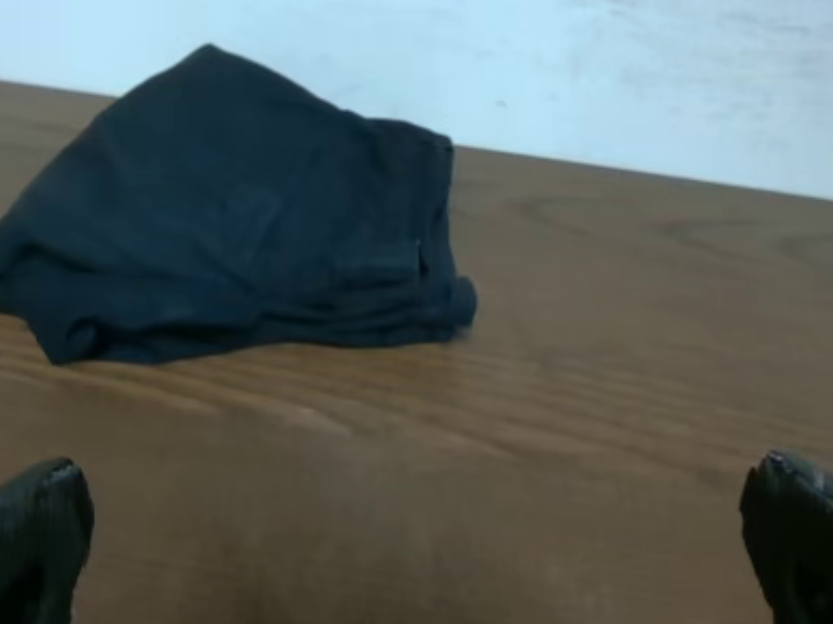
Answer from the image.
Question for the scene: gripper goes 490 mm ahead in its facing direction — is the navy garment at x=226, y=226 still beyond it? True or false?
false

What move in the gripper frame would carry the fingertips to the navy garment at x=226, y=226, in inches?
4.4 left; 3.7 down; 11.7 forward

